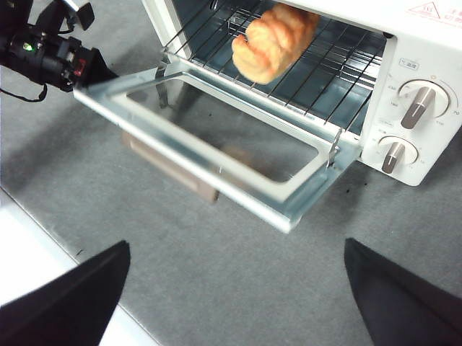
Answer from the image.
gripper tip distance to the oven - 35.7 cm
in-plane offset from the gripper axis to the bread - 4.3 cm to the right, 8.1 cm up
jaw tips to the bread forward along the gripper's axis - 25.1 cm
